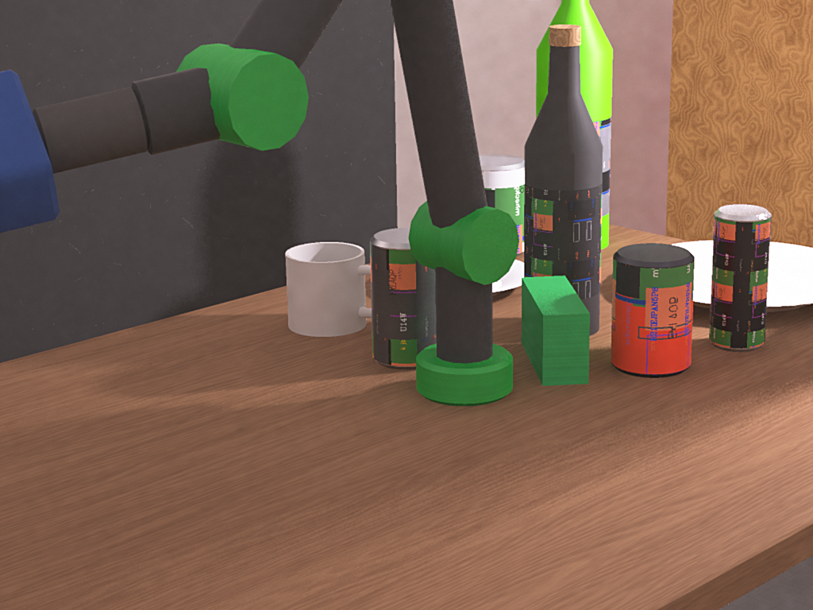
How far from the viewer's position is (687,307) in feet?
4.762

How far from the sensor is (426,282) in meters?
1.473

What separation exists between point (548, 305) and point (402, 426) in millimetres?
195

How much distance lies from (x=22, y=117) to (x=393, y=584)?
0.397 metres

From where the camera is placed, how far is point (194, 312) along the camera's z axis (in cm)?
168.0

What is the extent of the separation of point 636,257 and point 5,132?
0.623 meters

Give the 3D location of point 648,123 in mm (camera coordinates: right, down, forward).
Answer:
(662, -497, 4376)

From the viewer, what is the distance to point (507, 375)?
141.1cm

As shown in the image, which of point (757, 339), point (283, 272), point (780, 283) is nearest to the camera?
point (757, 339)

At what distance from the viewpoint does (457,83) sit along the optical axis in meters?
1.321

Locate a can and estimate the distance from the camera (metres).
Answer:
(400, 301), 1.472 metres

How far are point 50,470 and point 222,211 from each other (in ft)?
2.779

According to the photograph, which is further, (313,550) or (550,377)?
(550,377)

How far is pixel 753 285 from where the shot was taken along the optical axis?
1.505 meters

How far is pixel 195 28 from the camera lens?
6.550ft

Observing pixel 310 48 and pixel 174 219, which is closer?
pixel 310 48

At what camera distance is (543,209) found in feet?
5.058

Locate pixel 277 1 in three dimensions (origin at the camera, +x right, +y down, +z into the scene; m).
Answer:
(-0.091, -0.214, 1.130)
